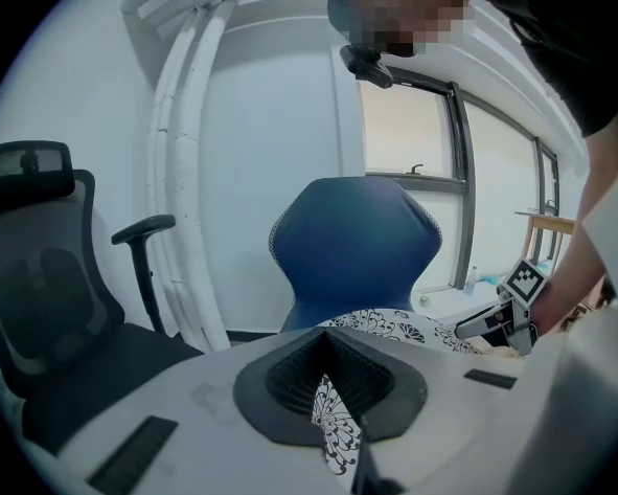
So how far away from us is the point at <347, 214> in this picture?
approximately 405 millimeters

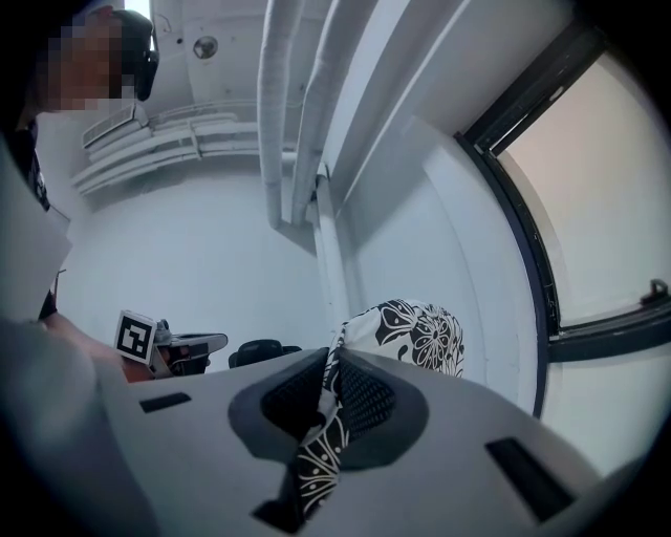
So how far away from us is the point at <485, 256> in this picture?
approximately 301 millimeters

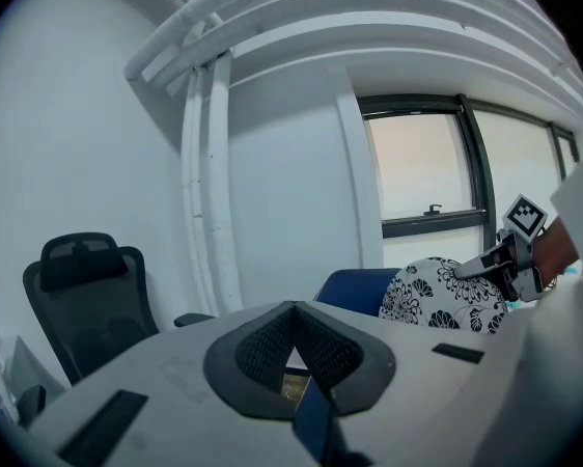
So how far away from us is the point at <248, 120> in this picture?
approximately 718 millimeters

